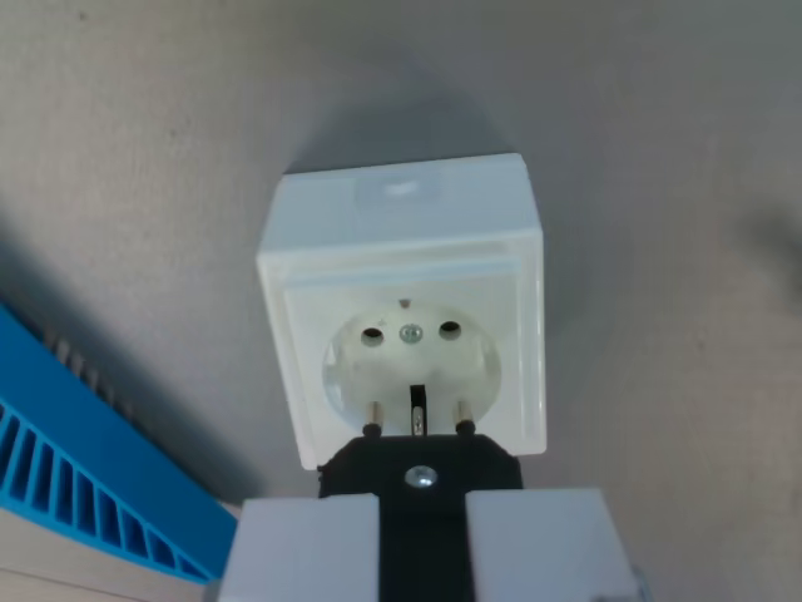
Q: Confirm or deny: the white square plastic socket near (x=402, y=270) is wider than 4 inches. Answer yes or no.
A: no
